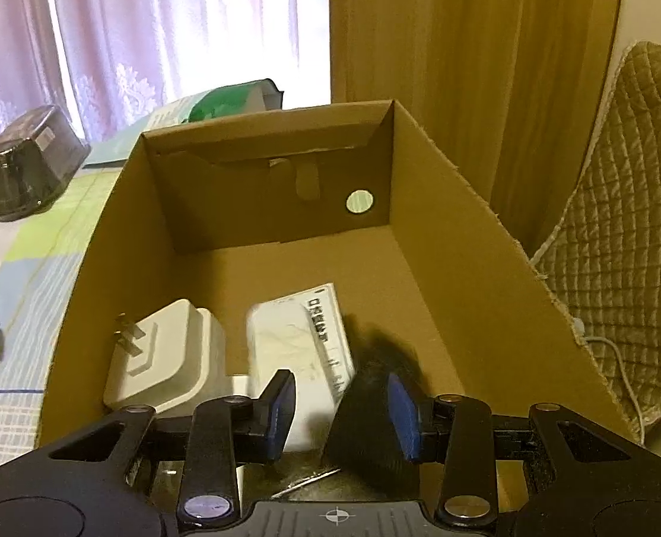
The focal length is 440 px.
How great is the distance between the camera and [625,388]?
21.46 inches

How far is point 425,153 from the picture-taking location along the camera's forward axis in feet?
0.967

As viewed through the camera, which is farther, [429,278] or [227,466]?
[429,278]

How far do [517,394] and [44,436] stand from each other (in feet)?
0.706

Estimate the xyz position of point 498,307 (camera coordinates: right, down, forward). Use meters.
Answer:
(0.088, 0.020, 0.220)

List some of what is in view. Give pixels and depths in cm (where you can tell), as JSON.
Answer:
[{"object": "open cardboard box", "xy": [463, 241], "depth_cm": 25.7}, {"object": "white plug adapter", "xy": [165, 359], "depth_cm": 19.6}, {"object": "white packet", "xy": [305, 336]}]

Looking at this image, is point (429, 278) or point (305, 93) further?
point (305, 93)

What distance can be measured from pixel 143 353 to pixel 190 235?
205 millimetres

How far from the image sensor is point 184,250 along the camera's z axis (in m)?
0.400

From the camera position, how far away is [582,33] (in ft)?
1.915

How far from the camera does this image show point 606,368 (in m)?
0.605

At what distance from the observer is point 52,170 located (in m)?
0.493

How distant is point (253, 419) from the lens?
100mm

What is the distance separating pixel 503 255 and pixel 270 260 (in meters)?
0.233

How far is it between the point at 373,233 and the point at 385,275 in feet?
0.186

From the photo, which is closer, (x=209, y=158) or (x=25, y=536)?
(x=25, y=536)

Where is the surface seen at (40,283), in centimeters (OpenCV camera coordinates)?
(-29.4, 1.5, 38.0)

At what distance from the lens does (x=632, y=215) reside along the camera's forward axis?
549 millimetres
